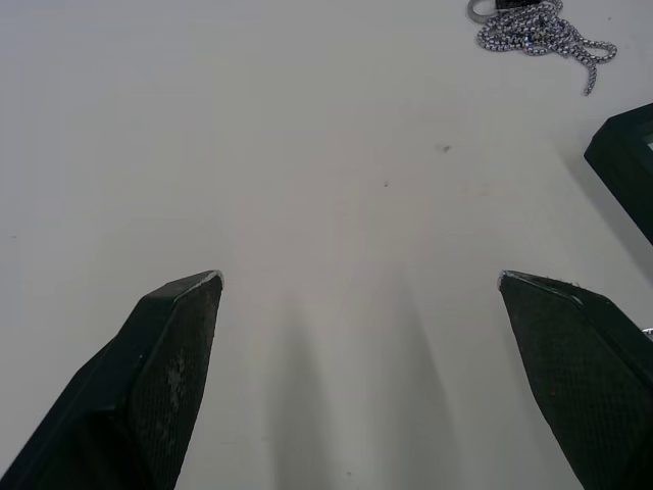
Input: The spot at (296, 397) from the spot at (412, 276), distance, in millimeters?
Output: roughly 58 millimeters
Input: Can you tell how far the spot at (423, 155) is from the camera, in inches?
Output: roughly 6.7 inches
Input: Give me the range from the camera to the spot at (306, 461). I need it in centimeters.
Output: roughly 12.2 centimeters
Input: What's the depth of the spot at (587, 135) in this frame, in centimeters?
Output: roughly 16.2 centimeters
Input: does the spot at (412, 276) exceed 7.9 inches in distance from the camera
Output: nope
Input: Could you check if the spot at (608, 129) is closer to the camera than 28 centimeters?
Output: yep
